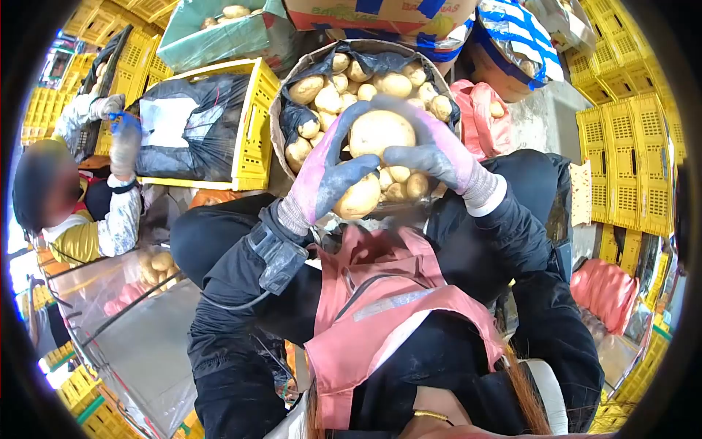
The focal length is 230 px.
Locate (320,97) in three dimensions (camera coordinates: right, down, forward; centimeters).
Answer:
(-7.8, -29.8, 50.9)

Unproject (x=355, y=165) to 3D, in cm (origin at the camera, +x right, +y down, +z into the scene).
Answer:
(0.5, -5.7, 25.5)

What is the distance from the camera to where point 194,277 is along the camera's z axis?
292mm

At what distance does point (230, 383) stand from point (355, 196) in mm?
277

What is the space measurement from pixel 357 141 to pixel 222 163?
49.7 centimetres

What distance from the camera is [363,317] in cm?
29.4

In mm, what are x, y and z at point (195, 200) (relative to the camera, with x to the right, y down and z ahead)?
(-561, -52, 667)

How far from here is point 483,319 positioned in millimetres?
221

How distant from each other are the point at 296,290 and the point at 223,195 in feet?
1.56

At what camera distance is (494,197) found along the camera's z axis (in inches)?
9.81

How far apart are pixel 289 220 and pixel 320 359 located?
181 mm

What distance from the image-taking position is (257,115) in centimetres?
60.6

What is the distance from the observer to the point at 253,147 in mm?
640

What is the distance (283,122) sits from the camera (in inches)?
20.91

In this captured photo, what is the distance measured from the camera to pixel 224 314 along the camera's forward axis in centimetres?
25.1

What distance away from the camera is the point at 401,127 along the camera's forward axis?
0.26 metres

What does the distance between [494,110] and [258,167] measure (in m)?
0.84

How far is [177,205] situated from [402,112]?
0.98 meters
